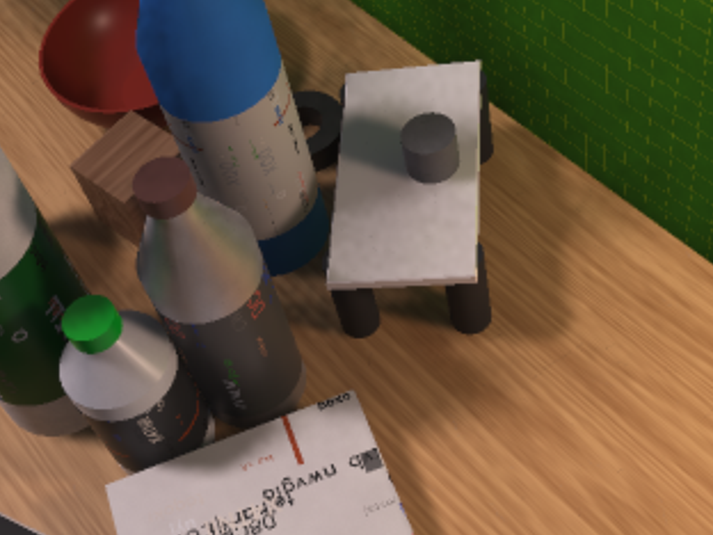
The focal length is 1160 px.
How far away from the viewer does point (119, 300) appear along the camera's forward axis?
0.790 m

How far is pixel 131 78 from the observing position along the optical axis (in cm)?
91.4

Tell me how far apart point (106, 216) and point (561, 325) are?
0.323m

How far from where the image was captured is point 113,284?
799mm

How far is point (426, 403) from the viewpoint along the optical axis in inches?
27.65

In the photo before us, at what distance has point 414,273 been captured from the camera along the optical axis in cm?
67.7

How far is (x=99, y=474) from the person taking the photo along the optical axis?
710 mm

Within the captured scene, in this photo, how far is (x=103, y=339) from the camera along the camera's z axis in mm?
605

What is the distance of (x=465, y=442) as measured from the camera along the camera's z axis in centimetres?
68.2

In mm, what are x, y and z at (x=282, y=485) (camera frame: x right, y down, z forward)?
(-42, 124, 652)

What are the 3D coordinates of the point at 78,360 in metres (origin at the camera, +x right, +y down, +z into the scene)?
(-0.151, 0.050, 0.620)
